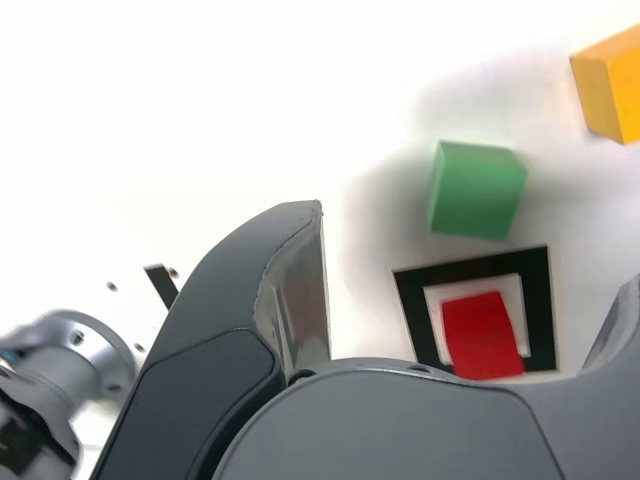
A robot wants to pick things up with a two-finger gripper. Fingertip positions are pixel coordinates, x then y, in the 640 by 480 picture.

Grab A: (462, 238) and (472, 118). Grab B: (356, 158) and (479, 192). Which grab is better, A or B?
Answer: A

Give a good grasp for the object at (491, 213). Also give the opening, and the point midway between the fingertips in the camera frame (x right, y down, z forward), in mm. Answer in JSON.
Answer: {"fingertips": [[412, 174], [524, 191]], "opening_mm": 62, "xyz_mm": [85, -33, 221]}

